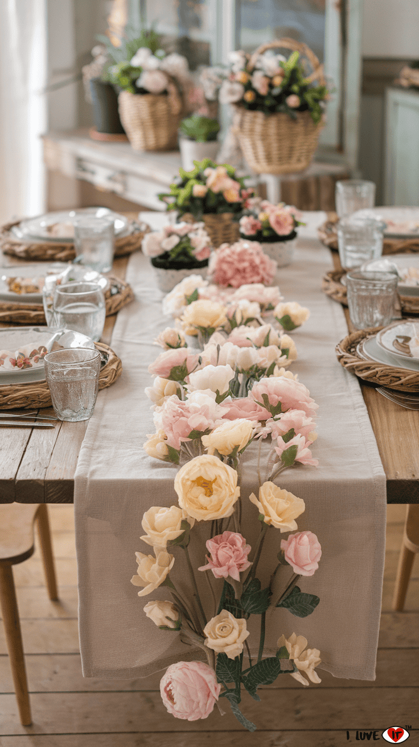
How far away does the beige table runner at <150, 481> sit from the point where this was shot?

168.2 cm.

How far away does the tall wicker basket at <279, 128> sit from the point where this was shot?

295.2 cm.

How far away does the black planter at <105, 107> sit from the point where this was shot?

394.3 cm.

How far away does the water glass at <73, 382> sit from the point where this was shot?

178.5 cm.

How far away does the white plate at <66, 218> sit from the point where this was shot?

256.7 cm.

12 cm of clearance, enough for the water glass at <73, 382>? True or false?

True.

